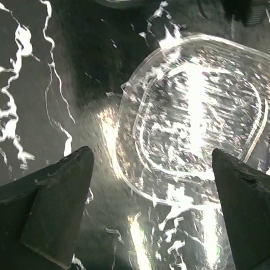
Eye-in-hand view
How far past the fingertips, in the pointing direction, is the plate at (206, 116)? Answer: 6 centimeters
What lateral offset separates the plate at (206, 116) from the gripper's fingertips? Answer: 4 centimeters to the right
